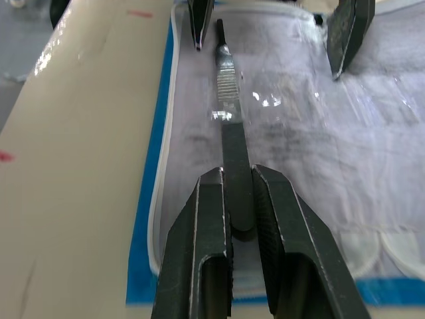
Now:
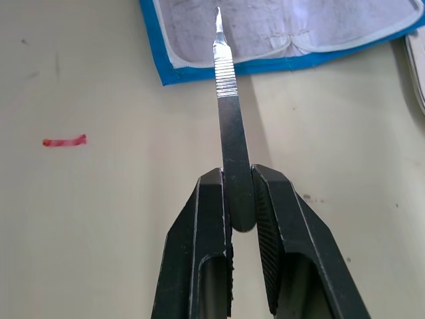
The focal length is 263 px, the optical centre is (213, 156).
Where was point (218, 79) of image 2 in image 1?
moved
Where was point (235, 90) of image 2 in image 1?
moved
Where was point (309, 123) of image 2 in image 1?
out of view
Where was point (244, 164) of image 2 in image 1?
on the gripper
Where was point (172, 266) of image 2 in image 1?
on the gripper
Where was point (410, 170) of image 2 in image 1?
out of view
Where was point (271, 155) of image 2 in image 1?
out of view
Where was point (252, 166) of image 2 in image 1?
on the gripper
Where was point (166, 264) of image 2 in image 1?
on the gripper
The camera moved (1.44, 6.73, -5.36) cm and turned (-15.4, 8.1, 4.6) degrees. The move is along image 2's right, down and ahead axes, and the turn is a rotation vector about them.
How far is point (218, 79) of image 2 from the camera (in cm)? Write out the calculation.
Same point in image 1: it moved, so can't triangulate
Depth by eye ≈ 12.0 cm
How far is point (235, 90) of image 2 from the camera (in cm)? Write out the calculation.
Same point in image 1: it moved, so can't triangulate
Depth by eye ≈ 11.5 cm
